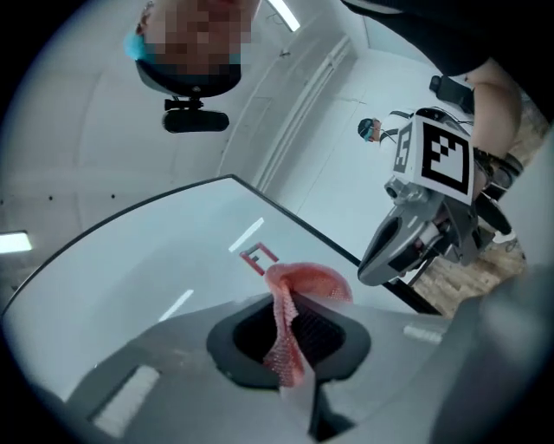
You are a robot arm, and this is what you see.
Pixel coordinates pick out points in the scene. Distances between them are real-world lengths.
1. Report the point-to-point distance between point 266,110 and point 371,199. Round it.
2.2 metres or so.
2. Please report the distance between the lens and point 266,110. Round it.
I'd estimate 1.8 metres.
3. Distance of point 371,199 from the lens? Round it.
Estimated at 1.6 metres.
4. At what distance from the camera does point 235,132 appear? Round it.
1.9 metres.
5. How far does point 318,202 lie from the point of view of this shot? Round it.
Approximately 2.0 metres.
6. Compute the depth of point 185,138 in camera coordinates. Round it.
1.5 metres, roughly.
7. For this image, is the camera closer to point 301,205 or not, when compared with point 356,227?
No
